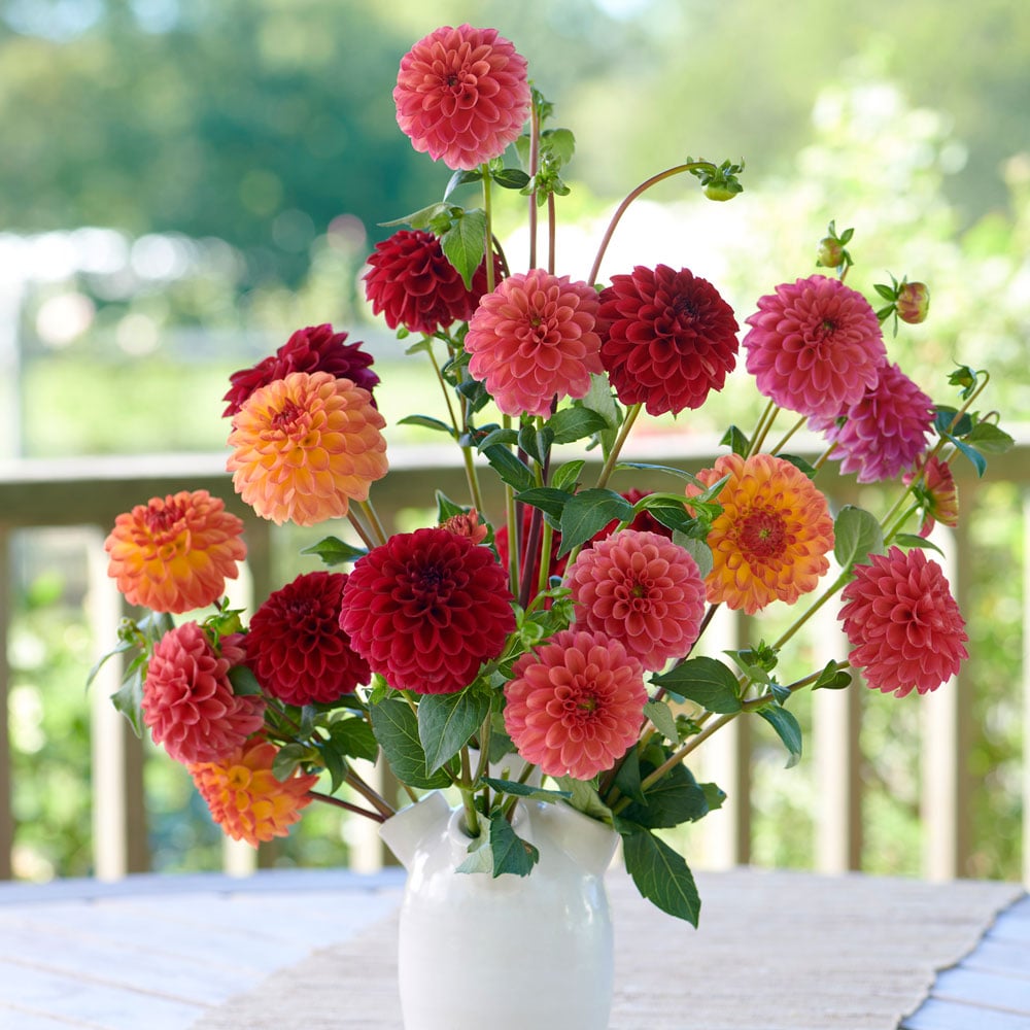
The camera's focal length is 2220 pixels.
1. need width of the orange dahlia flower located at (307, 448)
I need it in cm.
around 9.4 centimeters
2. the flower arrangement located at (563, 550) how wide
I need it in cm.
around 55.9 centimeters
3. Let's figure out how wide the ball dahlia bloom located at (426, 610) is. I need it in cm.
around 9.7 centimeters
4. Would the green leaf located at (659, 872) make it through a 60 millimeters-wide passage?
yes
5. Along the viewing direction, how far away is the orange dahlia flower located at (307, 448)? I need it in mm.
around 1297 millimeters
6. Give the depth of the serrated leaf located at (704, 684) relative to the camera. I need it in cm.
around 136.4 centimeters
